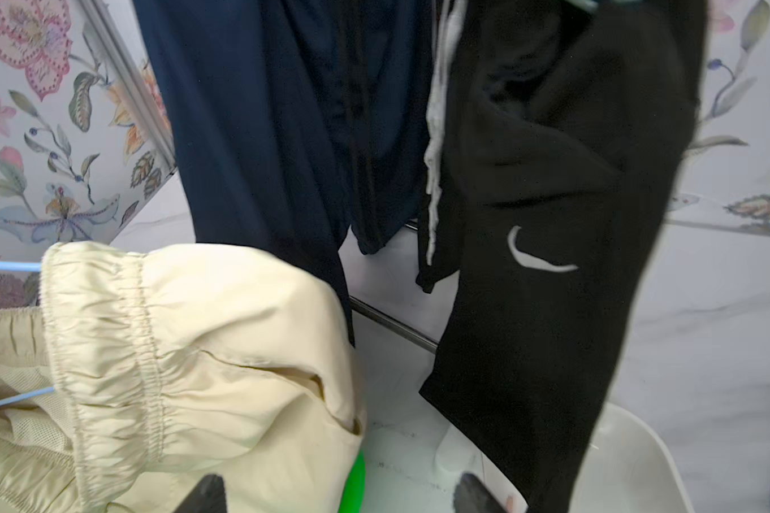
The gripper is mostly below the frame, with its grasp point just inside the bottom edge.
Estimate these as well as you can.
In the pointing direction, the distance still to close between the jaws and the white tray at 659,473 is seventeen centimetres.
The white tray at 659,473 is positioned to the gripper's right.
